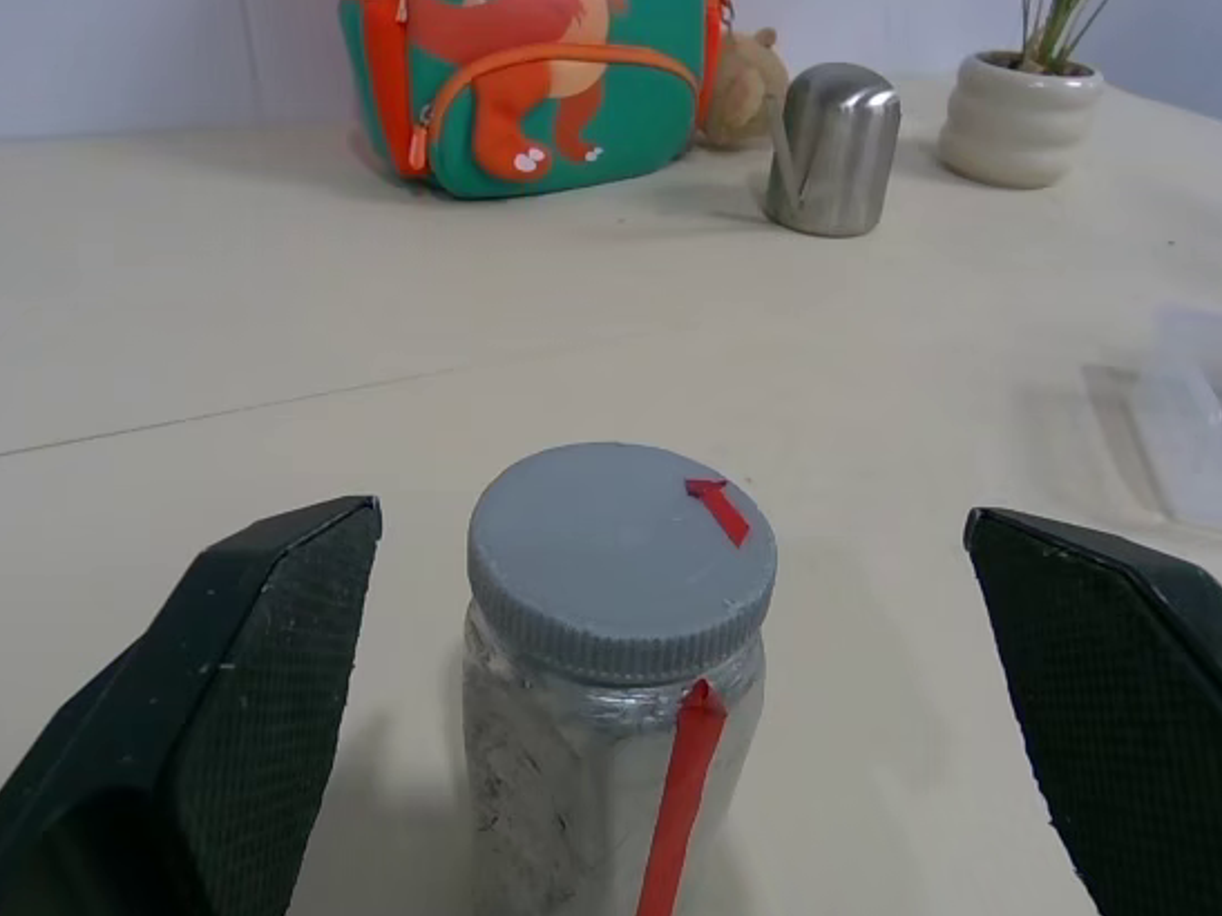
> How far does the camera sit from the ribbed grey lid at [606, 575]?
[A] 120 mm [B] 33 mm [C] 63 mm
[A]
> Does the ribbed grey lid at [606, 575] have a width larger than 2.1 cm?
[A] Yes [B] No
[A]
